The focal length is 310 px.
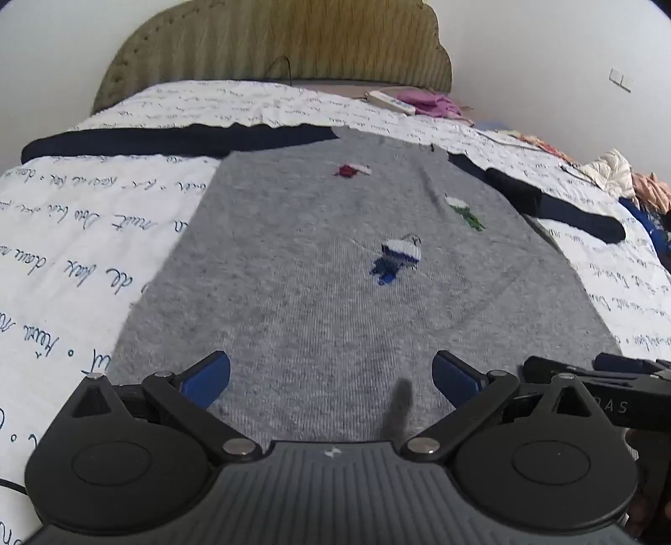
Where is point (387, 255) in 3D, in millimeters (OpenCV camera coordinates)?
(47, -20, 261)

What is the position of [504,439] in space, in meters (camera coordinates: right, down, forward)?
(0.039, 0.036, 0.056)

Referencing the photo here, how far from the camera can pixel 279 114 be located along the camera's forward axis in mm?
662

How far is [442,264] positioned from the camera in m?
0.261

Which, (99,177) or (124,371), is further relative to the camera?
(99,177)

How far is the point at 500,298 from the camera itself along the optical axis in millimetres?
243

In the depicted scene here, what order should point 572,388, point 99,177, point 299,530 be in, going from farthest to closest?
1. point 99,177
2. point 572,388
3. point 299,530

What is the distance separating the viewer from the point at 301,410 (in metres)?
0.155

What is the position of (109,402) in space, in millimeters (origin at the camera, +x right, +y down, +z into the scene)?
(-63, 35, 67)

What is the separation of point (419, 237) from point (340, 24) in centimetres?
126.7

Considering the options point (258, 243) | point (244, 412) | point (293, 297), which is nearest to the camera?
point (244, 412)

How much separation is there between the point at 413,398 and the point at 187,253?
0.202 metres

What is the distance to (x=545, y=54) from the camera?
4.079ft

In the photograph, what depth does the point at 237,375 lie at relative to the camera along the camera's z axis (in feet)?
0.542

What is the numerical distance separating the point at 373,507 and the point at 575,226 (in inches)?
22.30

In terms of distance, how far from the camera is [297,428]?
0.480ft

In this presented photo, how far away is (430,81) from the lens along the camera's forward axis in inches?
64.01

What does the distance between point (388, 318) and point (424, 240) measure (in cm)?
10.6

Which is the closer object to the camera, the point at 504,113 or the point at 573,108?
the point at 573,108

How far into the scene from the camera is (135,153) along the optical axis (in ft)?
1.344

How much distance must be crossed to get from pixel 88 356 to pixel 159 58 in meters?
0.972

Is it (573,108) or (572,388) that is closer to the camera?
(572,388)

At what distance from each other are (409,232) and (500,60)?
2129 mm
